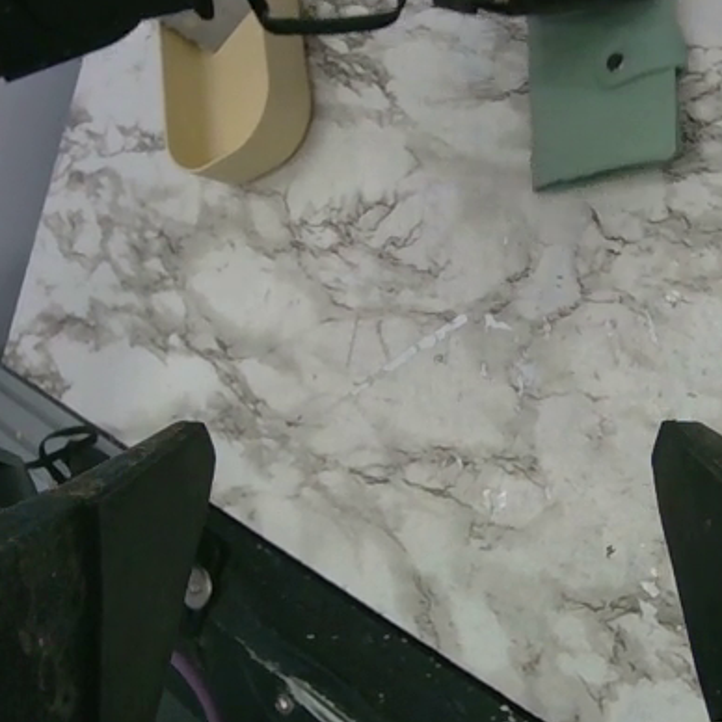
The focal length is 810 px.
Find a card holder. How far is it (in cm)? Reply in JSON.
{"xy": [601, 101], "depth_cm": 39.7}
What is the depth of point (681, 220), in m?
0.381
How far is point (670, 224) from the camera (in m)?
0.383
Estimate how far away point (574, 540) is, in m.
0.394
